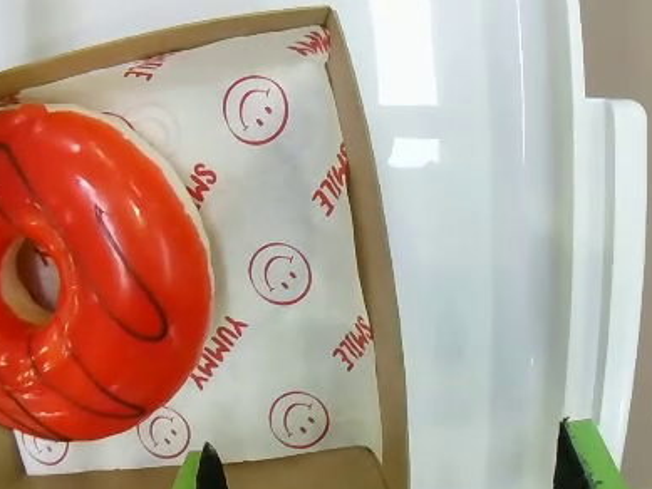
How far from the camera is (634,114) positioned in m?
0.131

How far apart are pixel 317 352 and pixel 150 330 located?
53mm

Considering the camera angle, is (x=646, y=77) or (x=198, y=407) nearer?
(x=646, y=77)

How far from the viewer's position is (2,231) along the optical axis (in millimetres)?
137

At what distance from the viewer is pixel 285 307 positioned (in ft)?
0.554

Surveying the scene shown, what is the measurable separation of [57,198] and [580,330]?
13.1 cm

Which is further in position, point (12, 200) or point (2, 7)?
point (2, 7)

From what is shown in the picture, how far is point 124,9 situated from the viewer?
0.155m

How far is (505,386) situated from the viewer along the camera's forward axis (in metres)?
0.171

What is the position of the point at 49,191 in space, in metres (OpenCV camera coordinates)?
(-0.065, -0.013, 0.132)

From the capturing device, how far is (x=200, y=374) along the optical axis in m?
0.175

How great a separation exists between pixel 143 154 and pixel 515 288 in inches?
4.14

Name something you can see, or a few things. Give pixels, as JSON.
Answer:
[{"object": "red donut", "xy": [52, 288]}]

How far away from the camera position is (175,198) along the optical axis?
5.51 inches

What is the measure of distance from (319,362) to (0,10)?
14.2 cm

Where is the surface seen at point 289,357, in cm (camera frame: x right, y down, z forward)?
(-1.1, 3.2, 17.2)

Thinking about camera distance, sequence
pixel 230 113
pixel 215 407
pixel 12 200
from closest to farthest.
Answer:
pixel 12 200, pixel 230 113, pixel 215 407

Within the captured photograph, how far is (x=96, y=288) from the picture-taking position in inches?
5.28
